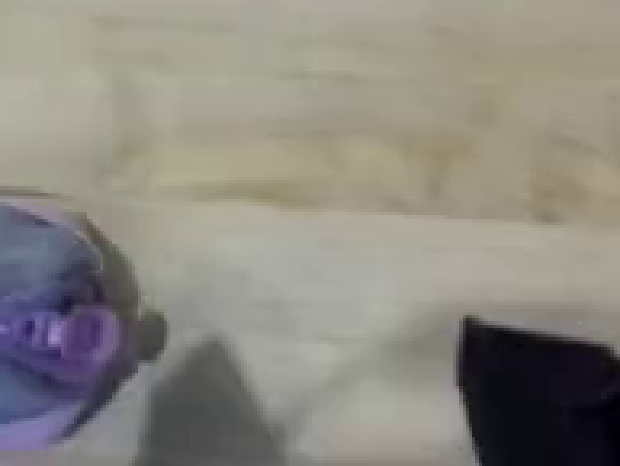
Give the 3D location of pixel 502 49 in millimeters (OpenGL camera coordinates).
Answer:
(65, 63, -418)

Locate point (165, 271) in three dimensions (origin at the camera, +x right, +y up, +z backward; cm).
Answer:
(-5.1, -1.4, -41.1)

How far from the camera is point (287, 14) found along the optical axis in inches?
16.64

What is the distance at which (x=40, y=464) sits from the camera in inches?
15.83

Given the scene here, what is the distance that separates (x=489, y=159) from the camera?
41.2 centimetres

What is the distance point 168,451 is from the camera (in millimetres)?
401

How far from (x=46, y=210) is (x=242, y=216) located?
71 mm

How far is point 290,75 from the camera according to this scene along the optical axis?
41.9 cm

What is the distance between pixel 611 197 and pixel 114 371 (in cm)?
17.8

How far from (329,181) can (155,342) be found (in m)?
0.08

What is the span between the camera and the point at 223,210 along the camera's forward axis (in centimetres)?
41.3

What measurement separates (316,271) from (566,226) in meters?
0.09

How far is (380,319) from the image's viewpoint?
0.41 metres

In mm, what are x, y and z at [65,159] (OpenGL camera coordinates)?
(-89, 27, -419)

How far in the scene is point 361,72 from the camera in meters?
0.42

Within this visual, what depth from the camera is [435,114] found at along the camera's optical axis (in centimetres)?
41.5
